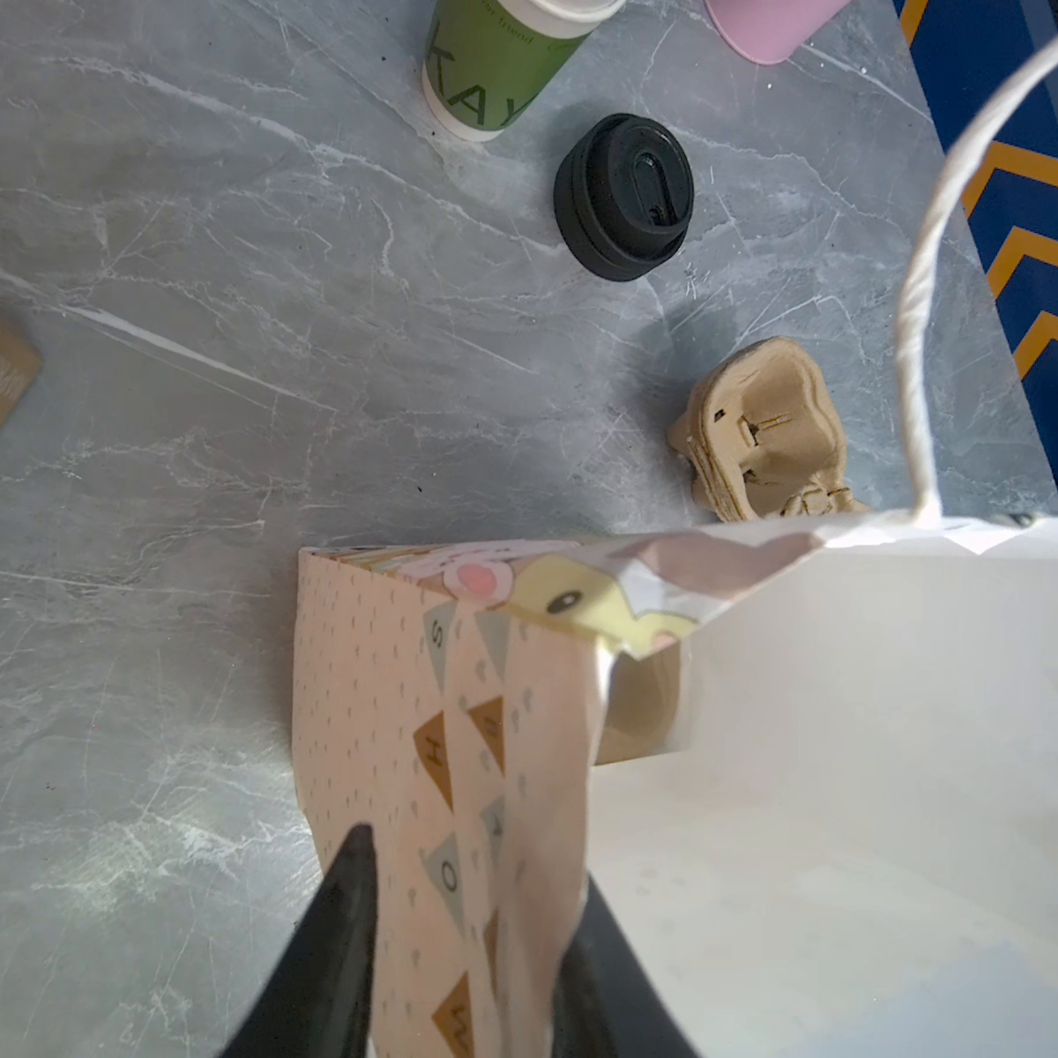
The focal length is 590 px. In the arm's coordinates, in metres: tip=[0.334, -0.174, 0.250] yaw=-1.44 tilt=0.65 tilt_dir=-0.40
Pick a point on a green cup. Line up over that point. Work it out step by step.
Green cup: at (499, 46)
Spot straight below the gripper: (461, 855)
Gap right in the picture ≈ 0.079 m
Gap up in the picture ≈ 0.282 m
Picture right, in the arm's axes = (cos(yaw), sin(yaw)) = (cos(-1.44), sin(-1.44)) = (0.130, -0.991)
Picture up, in the arm's axes = (-sin(yaw), cos(yaw)) = (0.991, 0.130)
Move = gap right × picture right + gap up × picture up = 0.079 × (0.130, -0.991) + 0.282 × (0.991, 0.130) = (0.290, -0.042) m
New position = tip + move = (0.334, -0.174) + (0.290, -0.042) = (0.624, -0.216) m
Distance to move = √(0.290² + (-0.042)²) = 0.293 m
Lined up before the move (within 0.02 m)? 0.293 ≥ 0.02, so no
